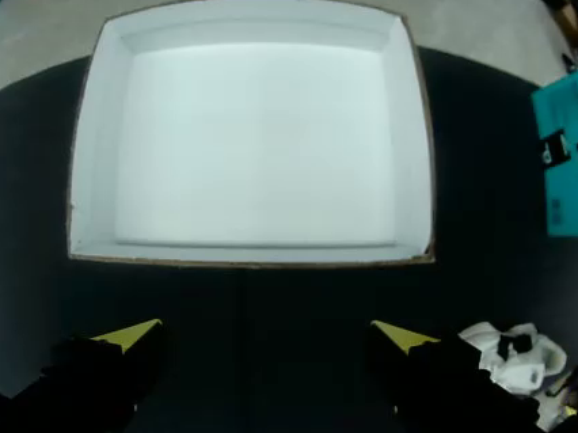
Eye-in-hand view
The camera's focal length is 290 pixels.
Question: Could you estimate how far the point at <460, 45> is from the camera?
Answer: 431 mm.

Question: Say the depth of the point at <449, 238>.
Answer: 367 mm.

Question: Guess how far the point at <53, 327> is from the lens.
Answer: 321 mm.

